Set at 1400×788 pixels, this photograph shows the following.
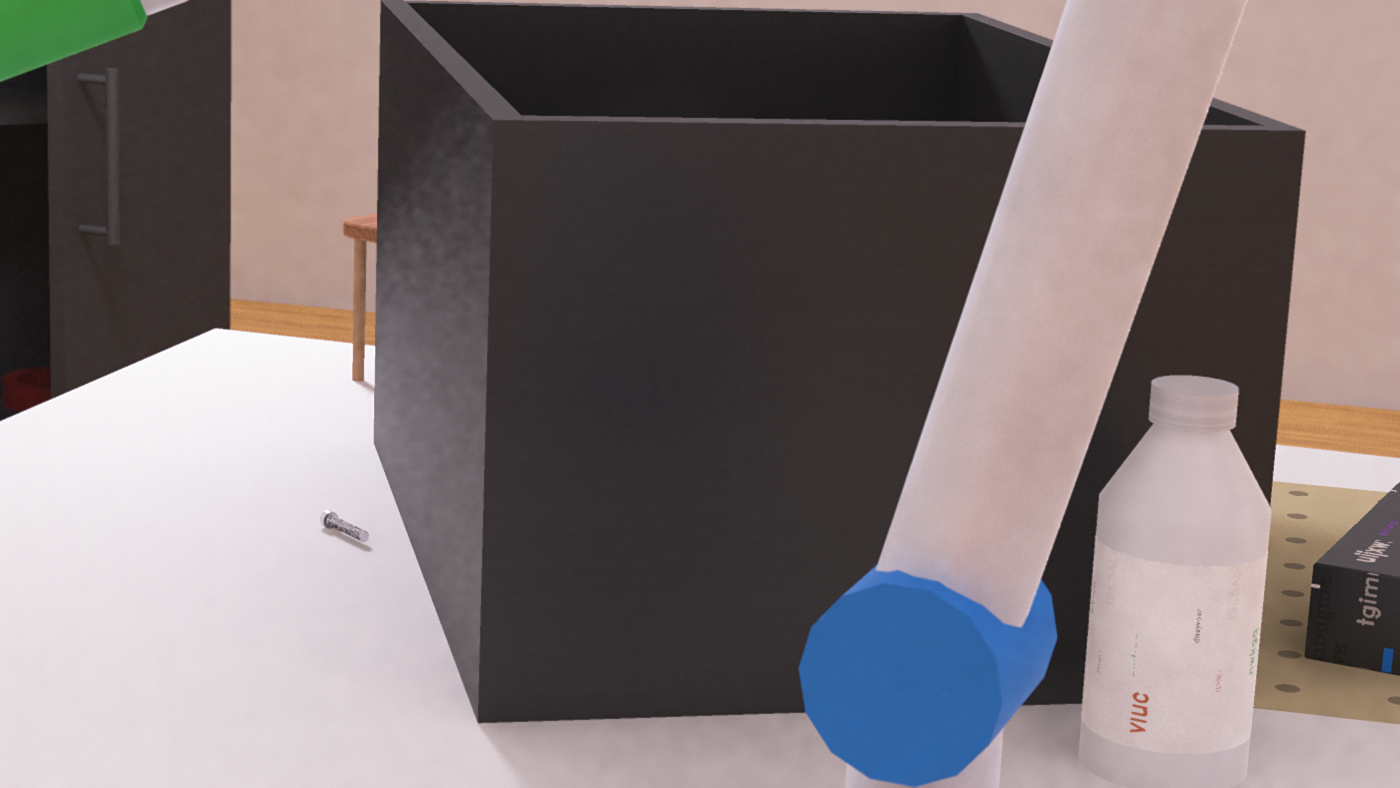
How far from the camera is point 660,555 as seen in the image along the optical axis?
100.6 cm

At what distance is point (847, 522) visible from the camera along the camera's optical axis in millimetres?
1018

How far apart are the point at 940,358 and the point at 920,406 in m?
0.019

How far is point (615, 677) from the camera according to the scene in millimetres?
1014

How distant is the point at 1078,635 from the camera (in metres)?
1.049

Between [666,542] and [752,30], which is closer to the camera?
[666,542]

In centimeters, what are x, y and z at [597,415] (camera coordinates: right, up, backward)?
(-3.6, -0.8, -98.9)

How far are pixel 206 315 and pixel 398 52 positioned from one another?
55.04 inches

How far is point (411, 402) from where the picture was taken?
1215 mm

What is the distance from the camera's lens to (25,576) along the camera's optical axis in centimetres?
115.4

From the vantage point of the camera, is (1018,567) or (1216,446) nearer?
(1018,567)

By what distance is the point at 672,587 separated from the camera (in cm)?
101.0

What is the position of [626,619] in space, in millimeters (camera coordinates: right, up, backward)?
(-27, -82, -1010)

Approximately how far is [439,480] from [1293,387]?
11.285ft

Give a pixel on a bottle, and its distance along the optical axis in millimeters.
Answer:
(1176,599), 954 millimeters

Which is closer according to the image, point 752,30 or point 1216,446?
point 1216,446

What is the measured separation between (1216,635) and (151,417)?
2.143 feet

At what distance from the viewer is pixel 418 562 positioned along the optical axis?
1.193m
